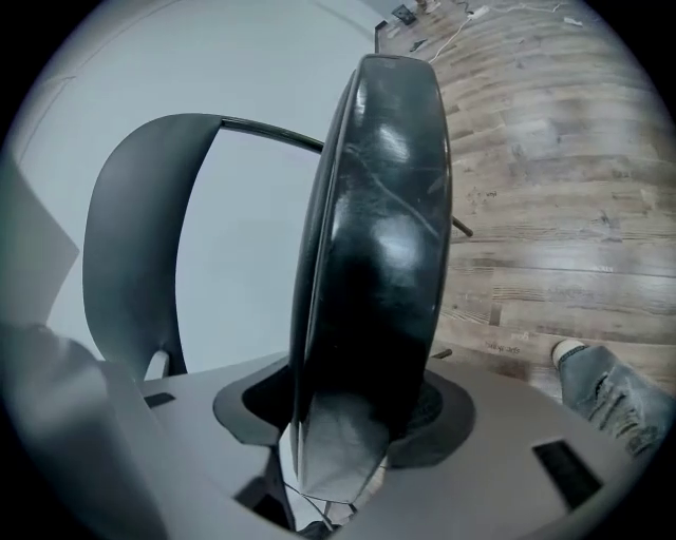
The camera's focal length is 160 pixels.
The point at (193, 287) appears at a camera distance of 41.9 cm.
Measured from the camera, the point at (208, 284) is 44.9 cm away.
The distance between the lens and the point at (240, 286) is 51.0 cm.
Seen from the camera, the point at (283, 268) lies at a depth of 59.9 cm.
